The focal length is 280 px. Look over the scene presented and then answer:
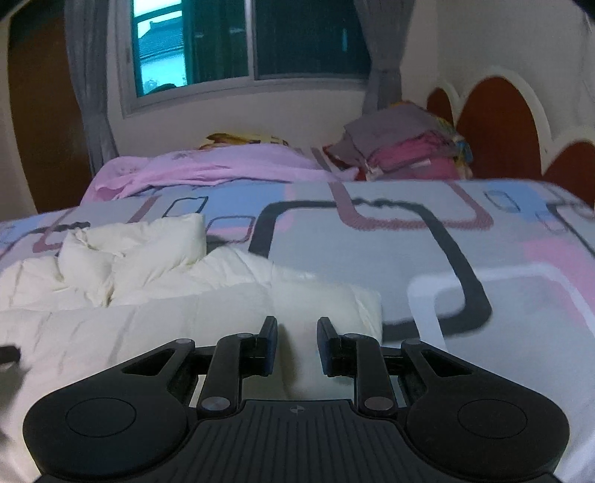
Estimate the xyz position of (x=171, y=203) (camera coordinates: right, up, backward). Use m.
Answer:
(-0.217, 0.090, -0.432)

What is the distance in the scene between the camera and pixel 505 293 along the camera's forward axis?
235 millimetres

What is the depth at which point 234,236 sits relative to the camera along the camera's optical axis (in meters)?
0.34

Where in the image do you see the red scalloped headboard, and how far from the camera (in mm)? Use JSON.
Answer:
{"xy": [499, 125], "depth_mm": 906}

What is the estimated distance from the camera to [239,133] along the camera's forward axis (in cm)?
144.2

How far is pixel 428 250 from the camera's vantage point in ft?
0.99

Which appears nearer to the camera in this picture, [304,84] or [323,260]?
[323,260]

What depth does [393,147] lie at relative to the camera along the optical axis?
110.3 cm

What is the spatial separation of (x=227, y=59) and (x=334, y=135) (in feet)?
2.83

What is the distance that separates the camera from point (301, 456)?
42mm

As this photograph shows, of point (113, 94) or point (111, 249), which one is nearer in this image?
point (111, 249)

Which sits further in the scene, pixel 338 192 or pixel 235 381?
pixel 338 192

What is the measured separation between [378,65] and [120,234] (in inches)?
66.90

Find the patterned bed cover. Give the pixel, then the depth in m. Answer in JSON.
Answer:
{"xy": [372, 252], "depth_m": 0.302}

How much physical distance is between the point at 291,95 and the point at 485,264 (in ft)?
5.27

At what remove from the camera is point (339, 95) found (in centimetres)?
152.1

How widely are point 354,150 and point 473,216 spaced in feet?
3.54

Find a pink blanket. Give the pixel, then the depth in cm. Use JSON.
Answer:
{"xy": [208, 167], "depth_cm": 59.5}

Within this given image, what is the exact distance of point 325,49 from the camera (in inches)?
54.01

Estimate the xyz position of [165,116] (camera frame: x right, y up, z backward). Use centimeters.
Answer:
(-84.8, 89.3, -145.5)
